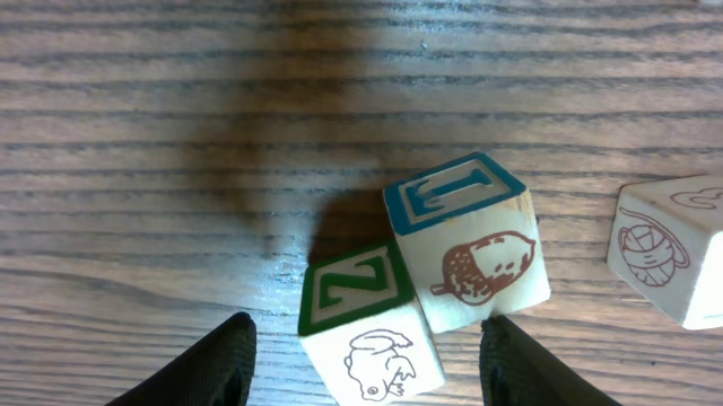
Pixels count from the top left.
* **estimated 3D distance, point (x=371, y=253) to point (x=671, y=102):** 94 mm
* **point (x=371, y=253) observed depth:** 106 mm
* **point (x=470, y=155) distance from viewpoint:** 102 mm
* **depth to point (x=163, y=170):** 99 mm
